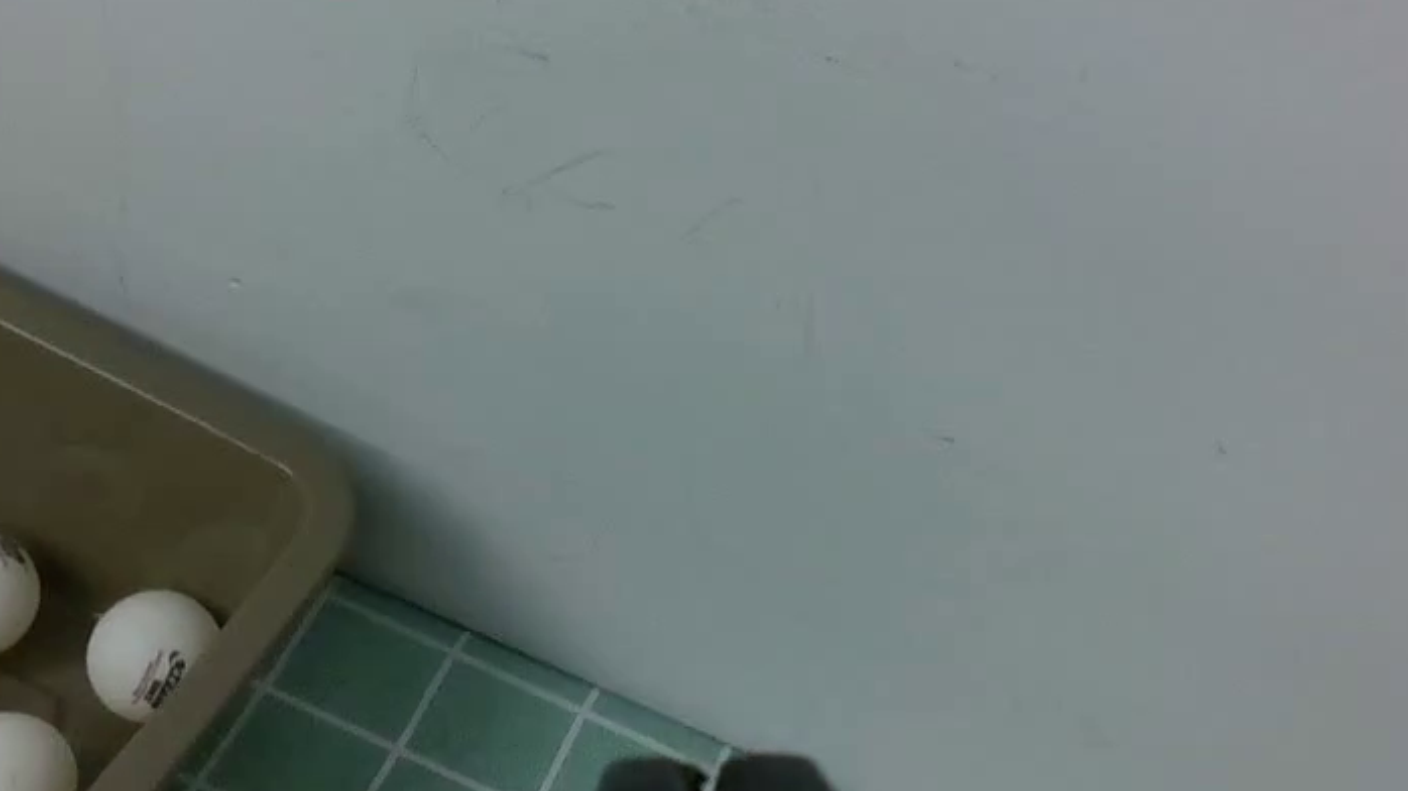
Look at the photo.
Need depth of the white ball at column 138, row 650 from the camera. 21.2 inches
